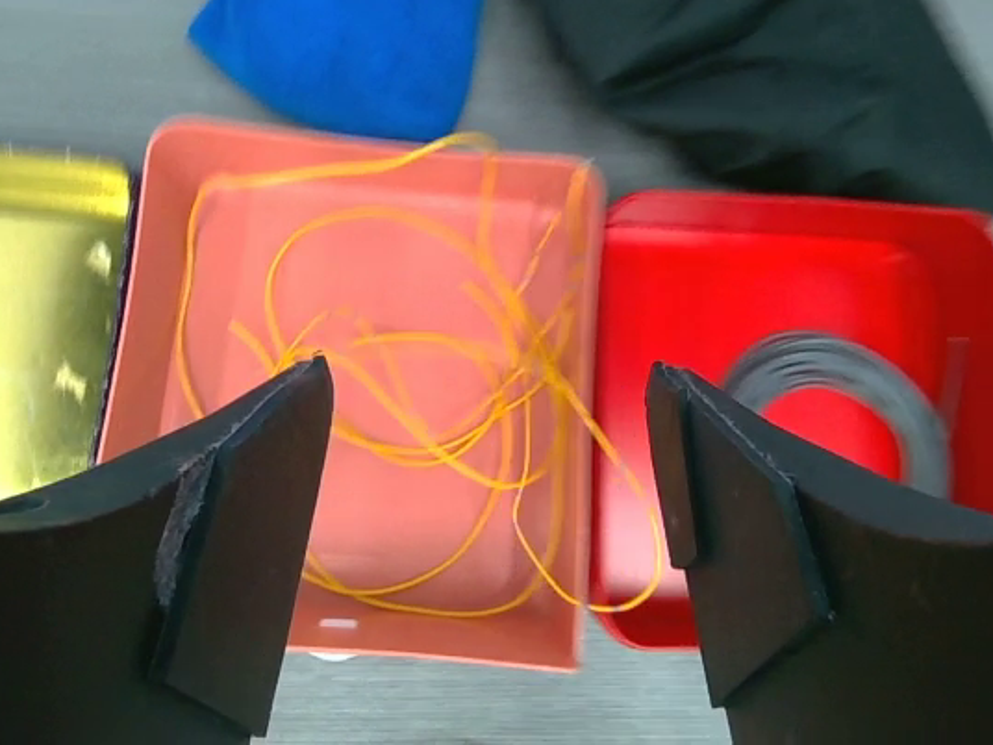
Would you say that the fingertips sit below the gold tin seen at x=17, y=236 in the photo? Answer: yes
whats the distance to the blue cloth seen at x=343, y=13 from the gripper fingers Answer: 24.4 centimetres
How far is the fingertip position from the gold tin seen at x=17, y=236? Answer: 28.6 centimetres
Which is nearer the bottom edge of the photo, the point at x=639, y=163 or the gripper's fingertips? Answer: the gripper's fingertips
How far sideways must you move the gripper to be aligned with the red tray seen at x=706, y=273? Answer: right 10.2 centimetres
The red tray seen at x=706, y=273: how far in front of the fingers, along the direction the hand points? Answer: 15.9 centimetres
